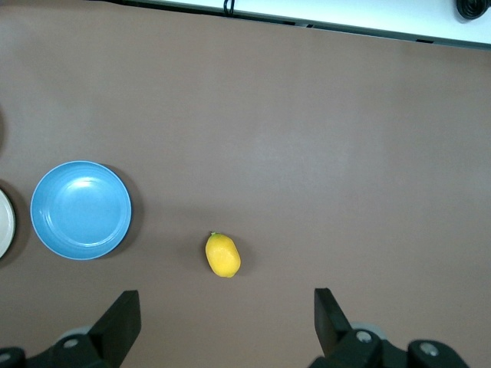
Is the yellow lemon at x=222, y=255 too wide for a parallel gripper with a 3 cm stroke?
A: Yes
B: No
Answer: A: Yes
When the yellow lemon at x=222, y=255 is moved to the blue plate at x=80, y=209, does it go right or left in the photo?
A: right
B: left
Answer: B: left
